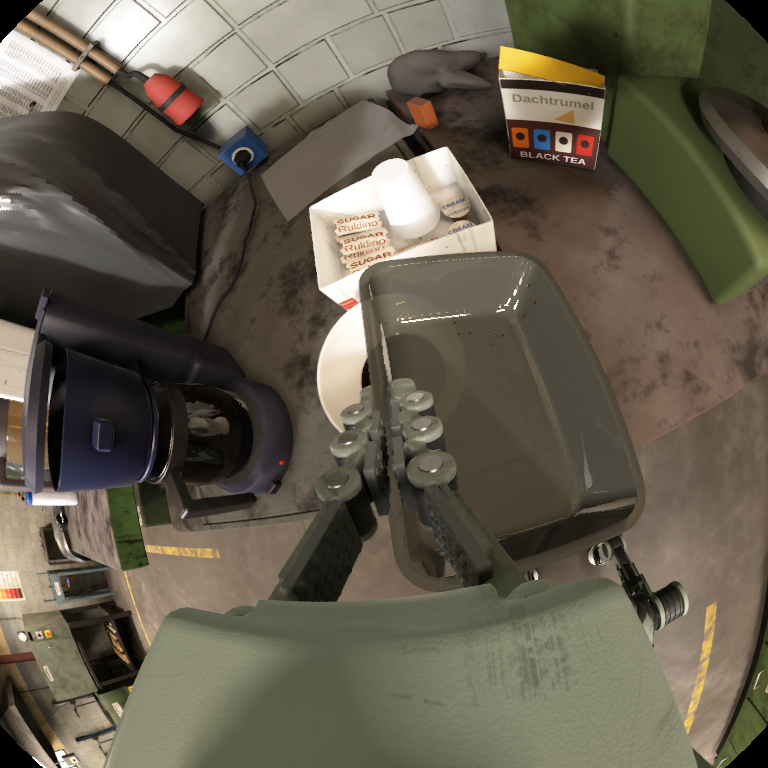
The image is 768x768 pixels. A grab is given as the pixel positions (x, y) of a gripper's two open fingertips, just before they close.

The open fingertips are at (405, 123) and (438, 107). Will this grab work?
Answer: Yes

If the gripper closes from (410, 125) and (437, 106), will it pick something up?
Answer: Yes

